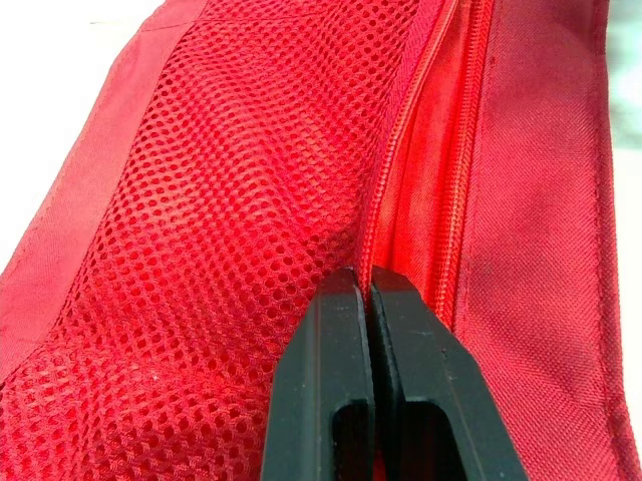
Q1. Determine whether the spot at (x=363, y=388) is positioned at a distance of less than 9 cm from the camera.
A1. Yes.

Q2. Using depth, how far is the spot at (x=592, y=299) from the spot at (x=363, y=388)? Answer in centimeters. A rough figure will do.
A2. About 7 cm apart.

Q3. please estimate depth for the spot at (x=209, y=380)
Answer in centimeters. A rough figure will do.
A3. I'd say 10 cm.

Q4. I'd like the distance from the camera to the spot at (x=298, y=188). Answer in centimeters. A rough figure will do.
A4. The camera is 12 cm from the spot at (x=298, y=188).

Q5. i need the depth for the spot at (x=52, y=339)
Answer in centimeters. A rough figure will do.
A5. 11 cm.

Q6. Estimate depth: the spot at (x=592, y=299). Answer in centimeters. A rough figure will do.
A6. About 9 cm.

